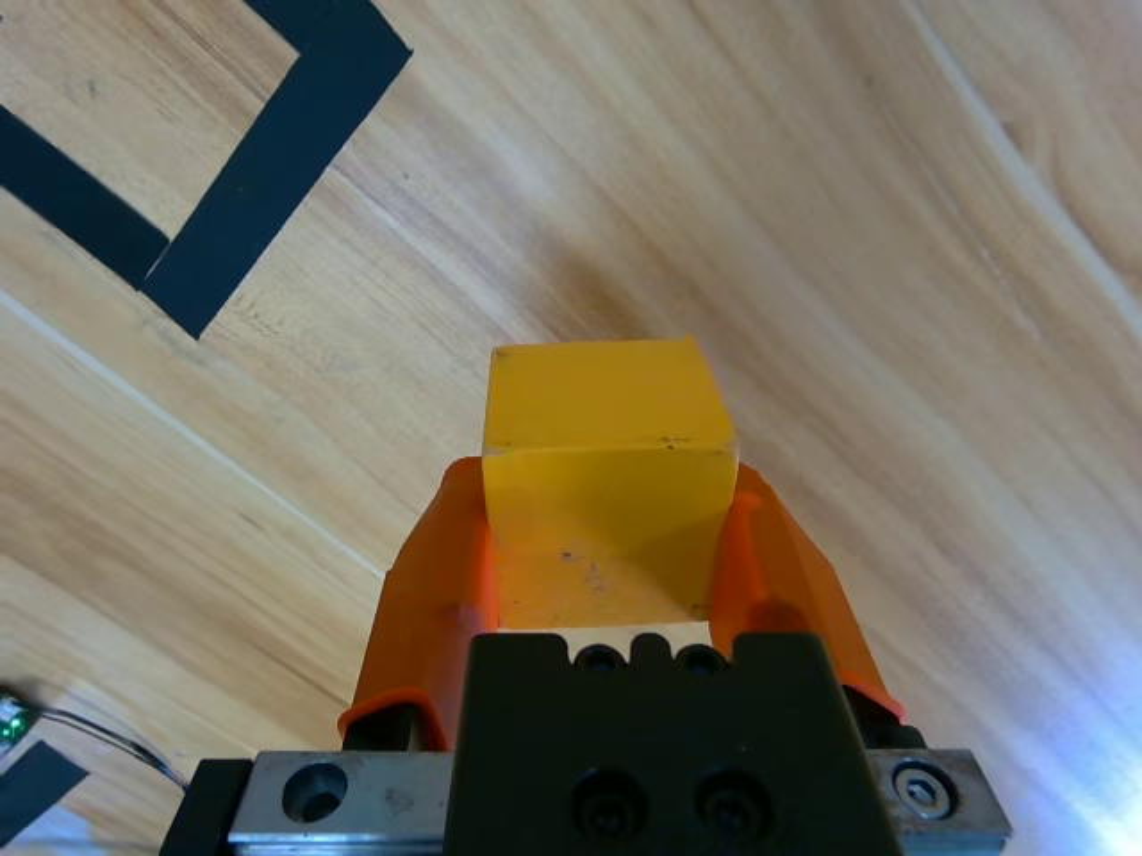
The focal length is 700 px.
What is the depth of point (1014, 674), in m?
0.245
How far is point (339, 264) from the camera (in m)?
0.191
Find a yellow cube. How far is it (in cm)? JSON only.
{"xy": [612, 478], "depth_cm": 11.7}
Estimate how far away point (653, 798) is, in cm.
6.5
